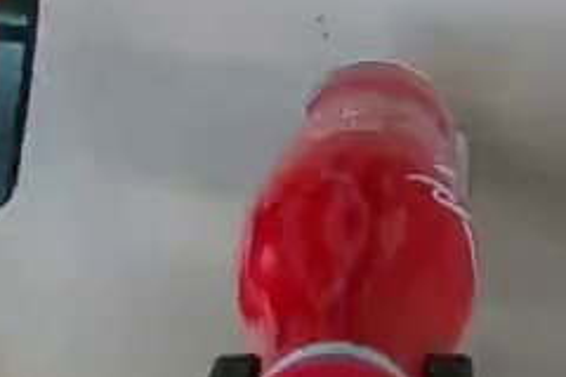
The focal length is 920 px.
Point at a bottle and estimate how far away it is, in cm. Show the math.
Location: (357, 260)
Edges: (246, 326), (463, 333)
Size in the image = sqrt((463 - 246)^2 + (333 - 326)^2) = 217 px
Real size ≈ 4.1 cm
Depth = focal length * real size / size in the image = 920 * 4.1 / 217 = 17.4 cm
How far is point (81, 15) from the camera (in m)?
0.608
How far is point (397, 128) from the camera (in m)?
0.207
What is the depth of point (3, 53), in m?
0.187
